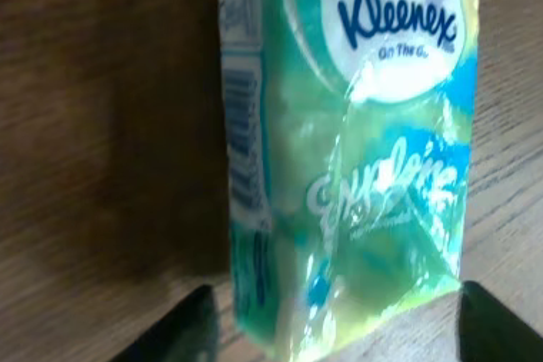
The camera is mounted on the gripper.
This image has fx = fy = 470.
In the left-right direction, the wipes pack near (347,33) is displaced from the claw by 0.2 cm to the right.
In camera coordinates, the wipes pack has a depth of 7.9 cm.
To point straight at the wipes pack, the robot's hand shifts in its camera picture up.
